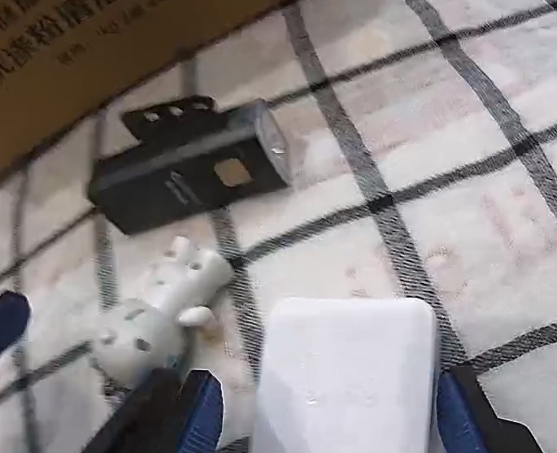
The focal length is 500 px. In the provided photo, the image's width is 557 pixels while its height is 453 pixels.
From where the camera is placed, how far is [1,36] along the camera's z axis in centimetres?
17.5

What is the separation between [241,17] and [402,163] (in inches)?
4.18

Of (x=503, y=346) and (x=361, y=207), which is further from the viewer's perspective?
(x=361, y=207)

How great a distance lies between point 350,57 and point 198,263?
0.326 feet

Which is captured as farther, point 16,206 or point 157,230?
point 16,206

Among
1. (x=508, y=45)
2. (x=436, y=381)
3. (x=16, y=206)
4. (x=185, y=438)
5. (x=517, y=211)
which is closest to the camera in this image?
(x=185, y=438)

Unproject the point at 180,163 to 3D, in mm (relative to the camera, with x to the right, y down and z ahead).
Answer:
(-32, -20, 160)

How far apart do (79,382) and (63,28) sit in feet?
0.463

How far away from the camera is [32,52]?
0.188 m

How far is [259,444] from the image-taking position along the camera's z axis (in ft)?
0.380

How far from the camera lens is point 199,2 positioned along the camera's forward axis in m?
0.198

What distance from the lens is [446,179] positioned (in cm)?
15.1

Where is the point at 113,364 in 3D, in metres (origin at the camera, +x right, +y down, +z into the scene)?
(-0.048, 0.039, 0.134)

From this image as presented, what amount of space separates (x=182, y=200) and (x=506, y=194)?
0.107m

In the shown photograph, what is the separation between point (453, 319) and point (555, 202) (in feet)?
0.158

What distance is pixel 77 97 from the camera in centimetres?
21.7

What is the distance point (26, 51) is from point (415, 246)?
0.175 metres

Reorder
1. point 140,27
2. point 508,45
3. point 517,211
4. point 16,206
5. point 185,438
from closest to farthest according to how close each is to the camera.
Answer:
1. point 185,438
2. point 517,211
3. point 508,45
4. point 140,27
5. point 16,206

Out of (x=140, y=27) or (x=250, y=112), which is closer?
(x=250, y=112)

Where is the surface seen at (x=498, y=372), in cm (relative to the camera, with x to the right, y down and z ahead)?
(5.9, 3.9, 12.1)

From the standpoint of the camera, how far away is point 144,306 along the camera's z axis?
14.3 centimetres

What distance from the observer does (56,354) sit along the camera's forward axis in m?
0.180

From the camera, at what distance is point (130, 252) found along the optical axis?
186 mm
